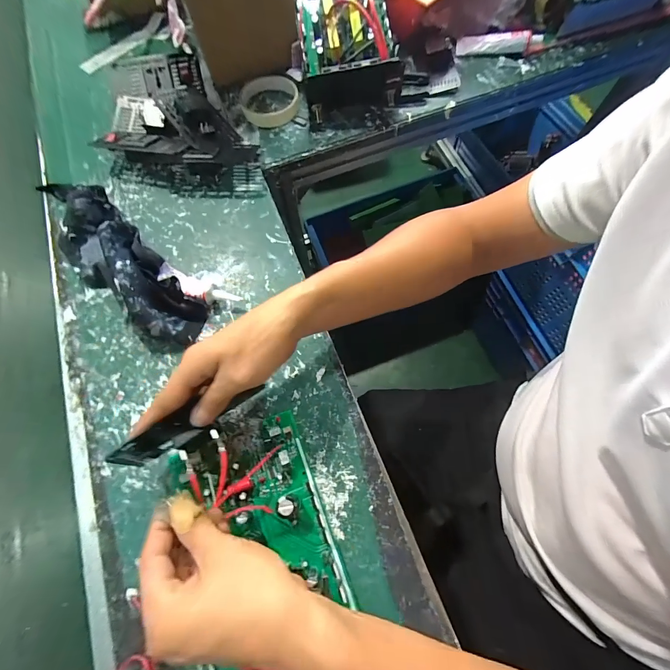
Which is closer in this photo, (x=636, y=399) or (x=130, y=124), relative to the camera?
(x=636, y=399)

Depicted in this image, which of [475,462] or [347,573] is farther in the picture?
[475,462]

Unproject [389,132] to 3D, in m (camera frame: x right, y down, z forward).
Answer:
(0.080, -0.294, 0.473)

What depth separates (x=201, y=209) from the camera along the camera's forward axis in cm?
43.0

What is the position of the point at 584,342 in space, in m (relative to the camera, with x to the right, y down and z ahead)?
(0.208, 0.006, 0.270)

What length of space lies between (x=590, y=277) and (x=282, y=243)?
1.036 ft

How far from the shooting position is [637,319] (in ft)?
0.734

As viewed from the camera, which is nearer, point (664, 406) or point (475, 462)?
point (664, 406)

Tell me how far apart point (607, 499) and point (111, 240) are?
0.540 m

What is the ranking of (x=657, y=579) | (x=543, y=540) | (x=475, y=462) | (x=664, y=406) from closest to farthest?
(x=664, y=406) → (x=657, y=579) → (x=543, y=540) → (x=475, y=462)

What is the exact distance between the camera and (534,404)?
0.361 metres

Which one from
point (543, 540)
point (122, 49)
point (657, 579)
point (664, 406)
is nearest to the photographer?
point (664, 406)

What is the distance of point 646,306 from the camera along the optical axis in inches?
8.48

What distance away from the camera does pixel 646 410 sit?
0.214 m

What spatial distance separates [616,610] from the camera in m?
0.319

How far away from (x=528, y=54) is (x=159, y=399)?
2.273 ft

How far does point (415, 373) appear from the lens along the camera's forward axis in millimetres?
1076

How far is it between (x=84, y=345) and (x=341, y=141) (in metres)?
0.420

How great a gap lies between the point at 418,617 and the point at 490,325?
96.5 cm

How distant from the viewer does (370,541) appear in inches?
11.81

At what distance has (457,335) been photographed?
1.121 m

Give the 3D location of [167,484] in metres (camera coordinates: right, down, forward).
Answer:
(-0.164, 0.146, 0.317)

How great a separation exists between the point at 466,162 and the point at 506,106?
80.5 centimetres
